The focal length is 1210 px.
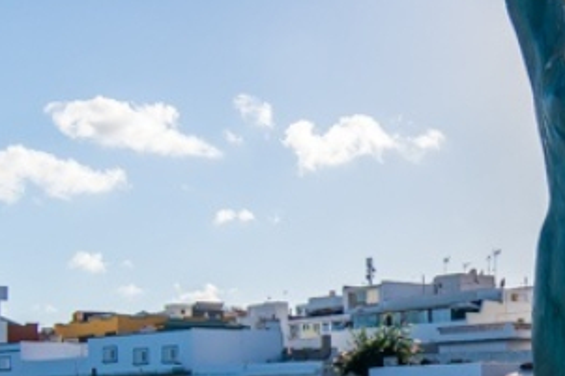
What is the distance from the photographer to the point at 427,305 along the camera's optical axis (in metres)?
55.2

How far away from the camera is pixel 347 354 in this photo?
154 feet

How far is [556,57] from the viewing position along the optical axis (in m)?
3.34

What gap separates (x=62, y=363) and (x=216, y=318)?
44.4 ft

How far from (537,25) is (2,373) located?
2338 inches

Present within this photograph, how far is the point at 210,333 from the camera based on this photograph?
175 feet

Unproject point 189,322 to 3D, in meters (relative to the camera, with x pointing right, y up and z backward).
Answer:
(-4.72, -6.89, -61.45)

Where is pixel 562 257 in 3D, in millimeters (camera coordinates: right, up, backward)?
(725, -180, -3116)

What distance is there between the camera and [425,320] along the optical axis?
178 feet

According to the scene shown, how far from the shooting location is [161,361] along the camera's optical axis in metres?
53.1

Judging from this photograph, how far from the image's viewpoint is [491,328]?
158 feet

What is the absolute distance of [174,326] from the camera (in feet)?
195

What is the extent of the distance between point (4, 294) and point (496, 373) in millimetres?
33912

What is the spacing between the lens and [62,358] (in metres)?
59.4

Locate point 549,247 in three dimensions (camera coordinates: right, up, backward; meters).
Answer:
(0.71, -0.16, -3.21)

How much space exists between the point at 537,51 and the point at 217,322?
60489 millimetres

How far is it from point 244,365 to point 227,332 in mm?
3596
